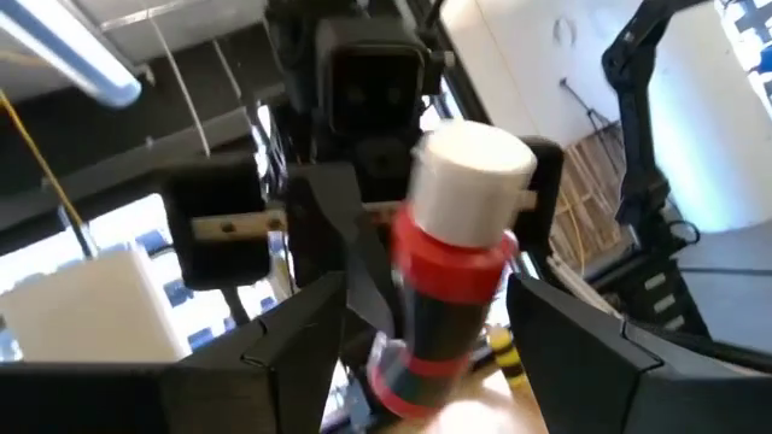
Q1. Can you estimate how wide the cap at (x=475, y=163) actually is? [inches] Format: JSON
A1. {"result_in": 1.0}

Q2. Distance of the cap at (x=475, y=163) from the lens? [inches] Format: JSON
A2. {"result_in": 3.3}

